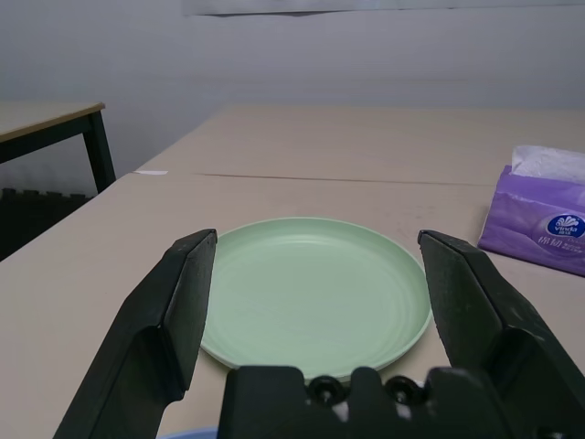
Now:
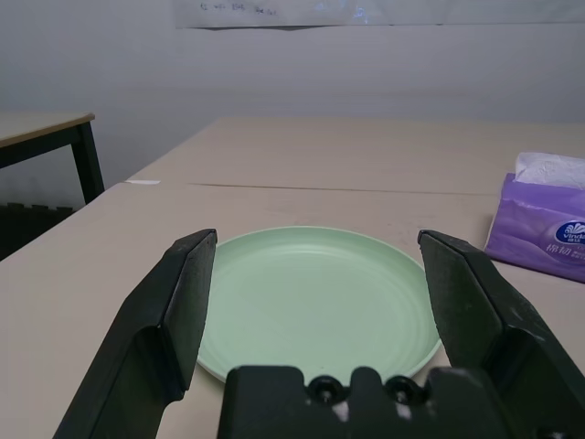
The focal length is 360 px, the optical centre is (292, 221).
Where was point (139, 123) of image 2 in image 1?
[148, 111]
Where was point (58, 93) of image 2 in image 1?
[68, 82]
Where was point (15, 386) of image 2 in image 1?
[36, 364]
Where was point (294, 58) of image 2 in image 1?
[302, 45]
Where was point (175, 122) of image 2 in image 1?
[184, 110]
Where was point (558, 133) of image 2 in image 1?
[568, 120]
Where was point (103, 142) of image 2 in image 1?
[114, 130]
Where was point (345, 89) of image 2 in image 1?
[354, 75]
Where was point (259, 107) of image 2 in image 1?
[266, 94]
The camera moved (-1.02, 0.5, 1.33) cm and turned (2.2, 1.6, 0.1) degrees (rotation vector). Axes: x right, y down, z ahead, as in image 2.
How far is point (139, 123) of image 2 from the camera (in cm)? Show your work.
Match in image 1: (148, 111)
Lens distortion: small
With the camera's turn undone = (148, 111) rotated by (-2.2, -1.6, -0.1) degrees = (138, 125)
Disparity in y = 125 − 123 = 2 px, too small to triangulate
Depth by eye ≈ 157.5 cm
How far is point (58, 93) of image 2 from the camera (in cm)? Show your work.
Match in image 1: (68, 82)
Lens distortion: small
With the camera's turn undone = (68, 82) rotated by (-2.2, -1.6, -0.1) degrees = (57, 96)
Disparity in y = 96 − 93 = 3 px, too small to triangulate
Depth by eye ≈ 154.9 cm
